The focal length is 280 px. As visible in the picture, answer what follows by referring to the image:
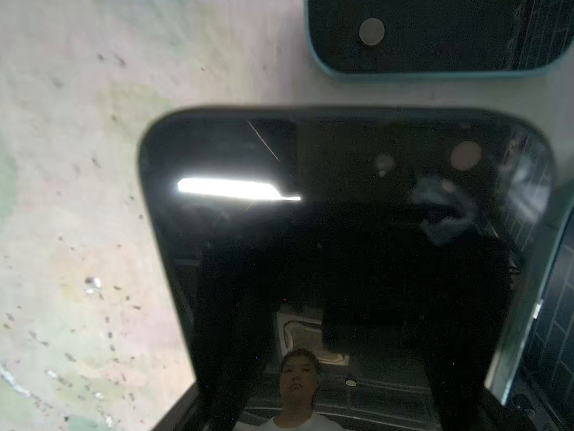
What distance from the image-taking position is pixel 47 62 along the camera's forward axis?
3.73 inches

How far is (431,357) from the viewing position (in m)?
0.057

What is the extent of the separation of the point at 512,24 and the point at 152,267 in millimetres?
131

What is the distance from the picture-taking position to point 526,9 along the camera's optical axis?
0.063 metres

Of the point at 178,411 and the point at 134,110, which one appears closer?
the point at 178,411

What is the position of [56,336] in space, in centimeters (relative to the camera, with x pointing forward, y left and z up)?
(12.6, 8.8, -4.4)

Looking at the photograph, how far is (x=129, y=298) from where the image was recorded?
0.115 meters

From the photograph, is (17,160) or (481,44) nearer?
(481,44)

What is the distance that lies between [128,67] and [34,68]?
0.092 ft

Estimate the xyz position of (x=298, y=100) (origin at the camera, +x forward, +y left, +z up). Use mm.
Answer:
(85, -4, 32)

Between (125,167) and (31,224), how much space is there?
1.61 inches

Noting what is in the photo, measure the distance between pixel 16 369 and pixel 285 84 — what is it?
15.2 cm

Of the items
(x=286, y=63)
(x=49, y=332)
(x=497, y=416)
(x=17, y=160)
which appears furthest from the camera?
(x=49, y=332)

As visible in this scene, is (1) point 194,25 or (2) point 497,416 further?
(1) point 194,25

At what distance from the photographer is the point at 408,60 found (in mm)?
74

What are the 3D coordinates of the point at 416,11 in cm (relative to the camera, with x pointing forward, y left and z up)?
(6.9, -3.4, 5.0)

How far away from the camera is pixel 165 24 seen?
0.086m

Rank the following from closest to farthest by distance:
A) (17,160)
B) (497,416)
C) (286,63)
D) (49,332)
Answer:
(497,416)
(286,63)
(17,160)
(49,332)

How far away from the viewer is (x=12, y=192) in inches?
4.31

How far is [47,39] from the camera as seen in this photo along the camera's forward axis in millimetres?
93

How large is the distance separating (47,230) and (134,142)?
0.045 meters

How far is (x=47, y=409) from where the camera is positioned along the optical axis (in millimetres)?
139

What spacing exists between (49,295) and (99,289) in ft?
0.065
